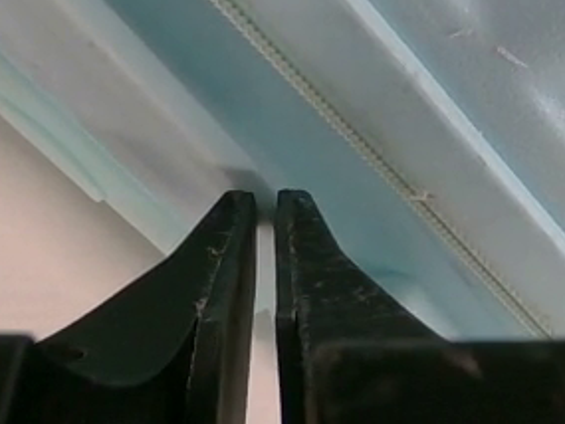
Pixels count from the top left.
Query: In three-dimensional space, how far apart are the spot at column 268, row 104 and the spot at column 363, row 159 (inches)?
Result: 0.8 in
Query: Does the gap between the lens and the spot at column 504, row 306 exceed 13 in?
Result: No
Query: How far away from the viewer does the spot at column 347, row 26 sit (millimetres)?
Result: 123 mm
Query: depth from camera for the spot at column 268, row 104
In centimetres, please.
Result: 13.4 cm
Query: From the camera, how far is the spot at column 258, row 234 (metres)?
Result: 0.143 m
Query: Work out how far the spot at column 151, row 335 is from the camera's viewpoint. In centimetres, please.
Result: 8.1 cm
